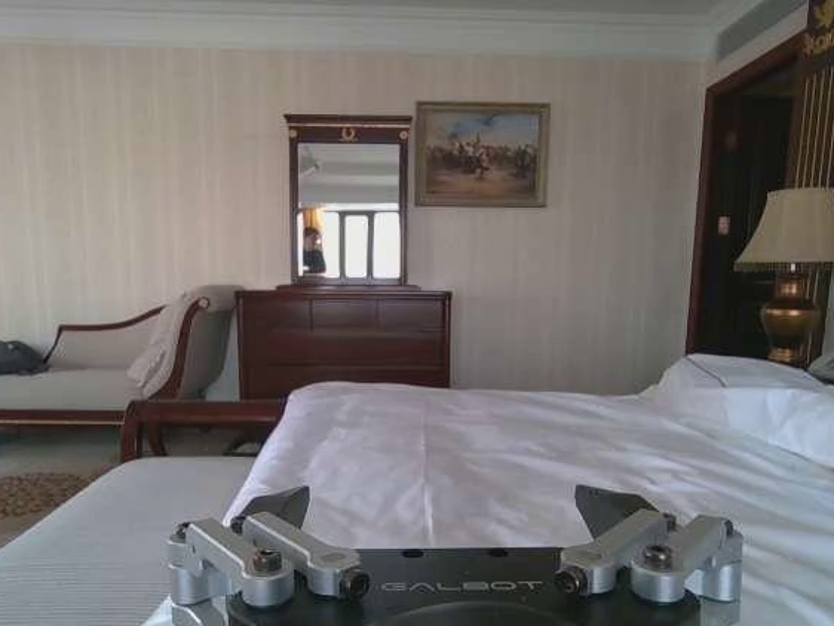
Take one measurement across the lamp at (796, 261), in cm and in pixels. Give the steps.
Real size ≈ 58.1 cm
Edges: (764, 328), (832, 191)
Apparent size = √((832 − 764)² + (328 − 191)²) = 153 px
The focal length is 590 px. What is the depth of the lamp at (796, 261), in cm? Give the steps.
Depth = focal length × real size ÷ apparent size = 590 × 58.1 ÷ 153 = 224.0 cm
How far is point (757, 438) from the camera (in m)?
1.239
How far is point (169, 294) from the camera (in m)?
3.558
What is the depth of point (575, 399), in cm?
164.1
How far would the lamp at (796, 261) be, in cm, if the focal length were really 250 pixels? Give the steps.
Depth = focal length × real size ÷ apparent size = 250 × 58.1 ÷ 153 = 94.9 cm
